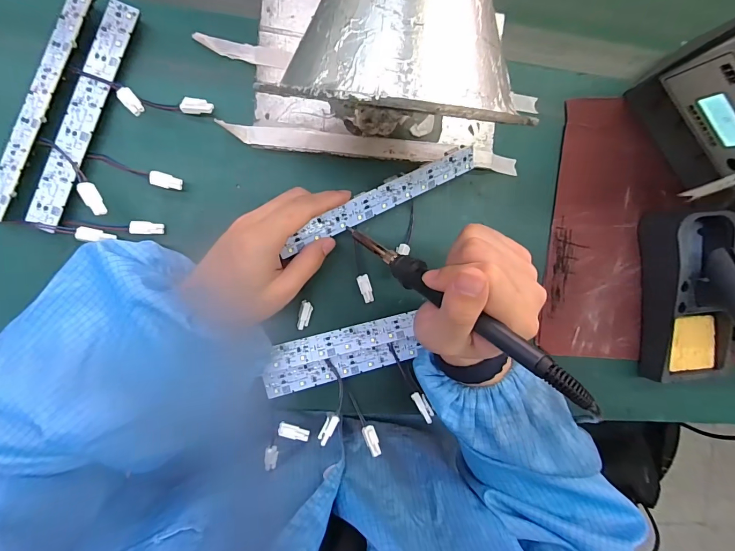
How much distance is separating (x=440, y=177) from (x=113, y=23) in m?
0.294

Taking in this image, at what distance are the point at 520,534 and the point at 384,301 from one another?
230 mm

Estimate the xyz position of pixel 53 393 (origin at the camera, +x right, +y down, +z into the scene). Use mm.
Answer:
(-210, 79, 249)

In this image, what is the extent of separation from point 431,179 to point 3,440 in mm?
377

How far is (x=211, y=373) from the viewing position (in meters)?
0.308

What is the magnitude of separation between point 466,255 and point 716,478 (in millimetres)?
1616

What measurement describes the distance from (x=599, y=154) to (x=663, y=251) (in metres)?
0.112

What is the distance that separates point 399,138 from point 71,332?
0.996ft

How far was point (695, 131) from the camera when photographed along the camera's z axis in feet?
1.203

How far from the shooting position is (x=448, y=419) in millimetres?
300

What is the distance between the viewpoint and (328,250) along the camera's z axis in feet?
1.014

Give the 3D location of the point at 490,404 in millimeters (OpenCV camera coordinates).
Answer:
(97, 102, 294)

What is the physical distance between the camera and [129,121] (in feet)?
1.009

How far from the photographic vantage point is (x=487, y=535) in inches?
12.34

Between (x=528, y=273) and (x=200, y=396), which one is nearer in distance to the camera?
(x=528, y=273)

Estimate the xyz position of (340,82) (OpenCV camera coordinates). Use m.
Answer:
(-0.013, -0.093, 0.180)

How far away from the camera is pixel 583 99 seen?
0.364m

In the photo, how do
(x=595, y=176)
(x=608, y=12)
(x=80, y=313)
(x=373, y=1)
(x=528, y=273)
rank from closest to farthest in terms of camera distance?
(x=373, y=1) < (x=528, y=273) < (x=80, y=313) < (x=595, y=176) < (x=608, y=12)

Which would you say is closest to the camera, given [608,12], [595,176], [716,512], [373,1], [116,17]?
[373,1]

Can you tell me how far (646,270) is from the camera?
1.246 ft

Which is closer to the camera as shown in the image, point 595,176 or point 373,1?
point 373,1

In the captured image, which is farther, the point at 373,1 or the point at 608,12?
the point at 608,12

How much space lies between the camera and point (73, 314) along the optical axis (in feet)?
0.882
